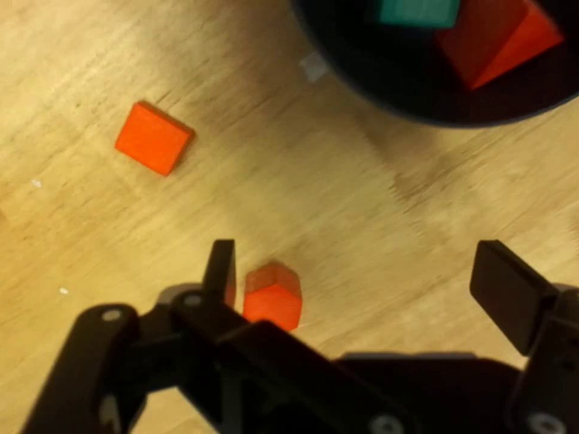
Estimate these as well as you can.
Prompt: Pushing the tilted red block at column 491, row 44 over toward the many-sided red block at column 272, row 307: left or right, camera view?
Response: Left

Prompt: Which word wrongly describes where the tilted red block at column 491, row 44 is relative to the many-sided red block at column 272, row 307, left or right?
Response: Left

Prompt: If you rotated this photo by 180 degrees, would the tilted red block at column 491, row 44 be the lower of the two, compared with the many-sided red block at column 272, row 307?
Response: Yes

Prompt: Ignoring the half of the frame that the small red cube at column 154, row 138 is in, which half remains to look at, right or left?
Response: Right

